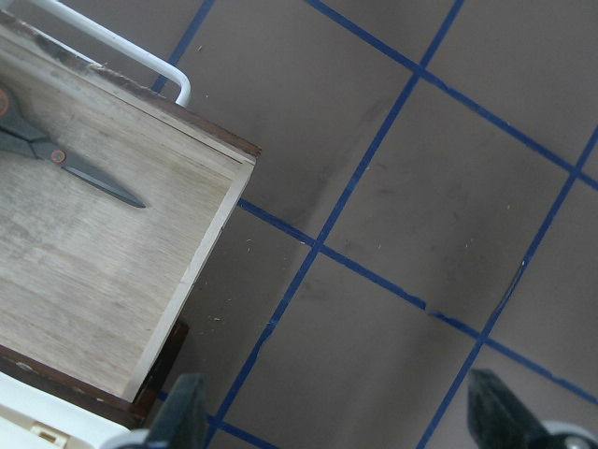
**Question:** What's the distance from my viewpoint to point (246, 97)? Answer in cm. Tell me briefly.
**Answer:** Seen from the camera, point (246, 97) lies at a depth of 48.6 centimetres.

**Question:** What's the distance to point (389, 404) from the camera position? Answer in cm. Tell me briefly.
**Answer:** From where the picture was taken, point (389, 404) is about 52.5 centimetres away.

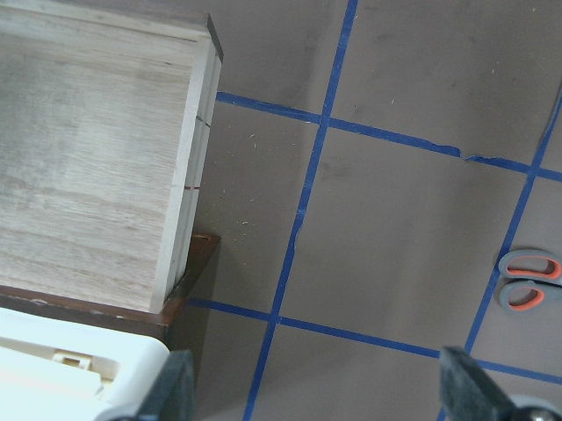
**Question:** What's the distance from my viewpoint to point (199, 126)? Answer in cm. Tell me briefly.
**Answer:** Seen from the camera, point (199, 126) lies at a depth of 30.5 centimetres.

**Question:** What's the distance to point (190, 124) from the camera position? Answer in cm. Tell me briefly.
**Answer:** From where the picture was taken, point (190, 124) is about 28.9 centimetres away.

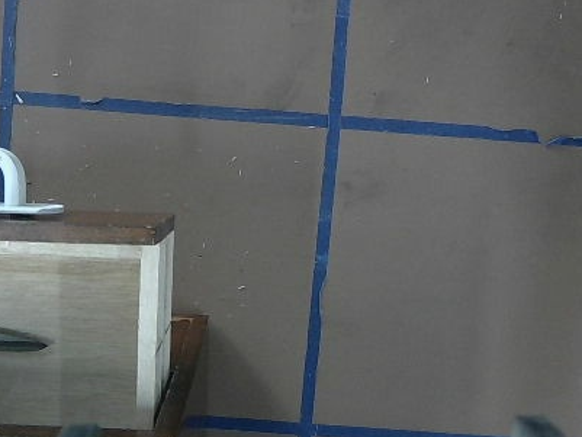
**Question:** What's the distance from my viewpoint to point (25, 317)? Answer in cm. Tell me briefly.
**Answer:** Seen from the camera, point (25, 317) lies at a depth of 32.9 centimetres.

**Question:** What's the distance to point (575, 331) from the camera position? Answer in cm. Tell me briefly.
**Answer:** From where the picture was taken, point (575, 331) is about 53.1 centimetres away.

